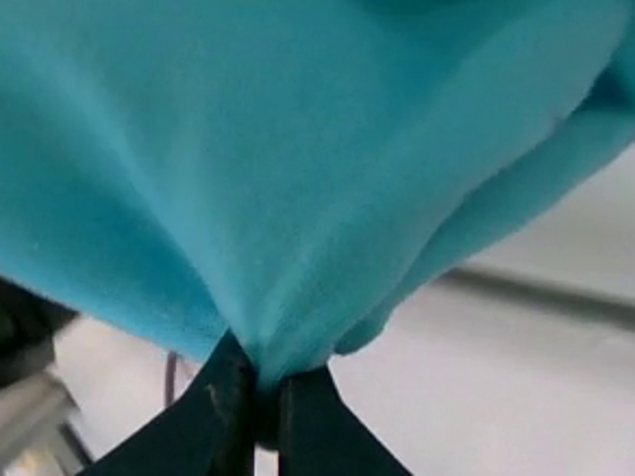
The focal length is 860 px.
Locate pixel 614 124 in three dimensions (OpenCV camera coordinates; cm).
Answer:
(8.3, -3.2, 24.0)

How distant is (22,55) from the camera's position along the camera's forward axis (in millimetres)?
188

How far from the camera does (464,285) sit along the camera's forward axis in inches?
13.79

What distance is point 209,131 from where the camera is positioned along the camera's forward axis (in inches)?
6.39

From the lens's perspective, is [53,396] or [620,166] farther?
[53,396]

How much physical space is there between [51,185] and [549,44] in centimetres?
11.1

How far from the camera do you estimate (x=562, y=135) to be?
0.743 feet

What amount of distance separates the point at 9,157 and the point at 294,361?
9.3 cm

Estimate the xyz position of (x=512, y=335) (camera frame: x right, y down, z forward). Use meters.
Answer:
(0.078, 0.039, 0.346)

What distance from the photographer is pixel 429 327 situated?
1.247 ft

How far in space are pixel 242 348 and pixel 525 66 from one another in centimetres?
9.2

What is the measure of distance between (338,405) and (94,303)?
0.250ft

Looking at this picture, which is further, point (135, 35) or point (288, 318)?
point (135, 35)

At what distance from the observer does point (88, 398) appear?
0.850 meters

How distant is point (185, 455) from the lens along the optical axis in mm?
88

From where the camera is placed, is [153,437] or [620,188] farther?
[620,188]

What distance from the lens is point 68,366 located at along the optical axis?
832mm
